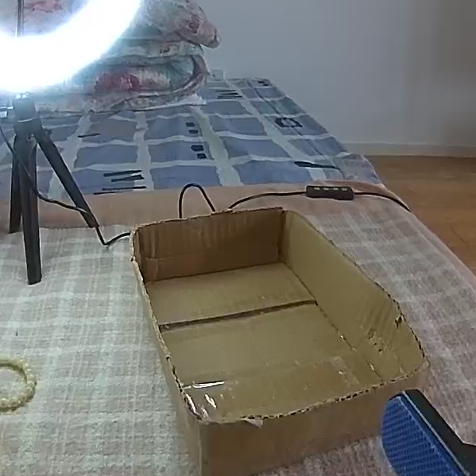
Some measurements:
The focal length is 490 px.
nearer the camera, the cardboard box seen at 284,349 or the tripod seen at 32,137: cardboard box
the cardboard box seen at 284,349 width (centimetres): 18.7
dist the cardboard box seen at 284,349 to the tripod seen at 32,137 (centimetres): 34.3
